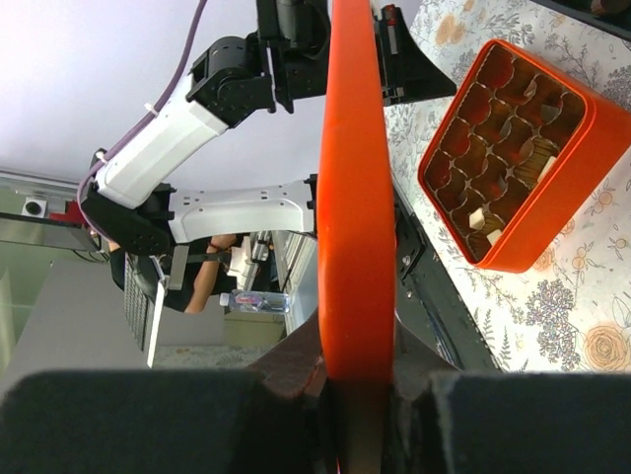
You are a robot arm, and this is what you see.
point (514, 202) observed depth: 40.5 cm
Euclidean distance point (153, 208) to point (514, 202): 43.8 cm
estimated depth of point (283, 125): 87.5 cm
point (586, 115) or point (153, 208) farther away: Point (153, 208)
more distant: point (55, 190) or point (330, 195): Point (55, 190)
estimated depth of point (45, 271): 292.9 cm
range point (45, 271) to point (55, 190): 241.2 cm
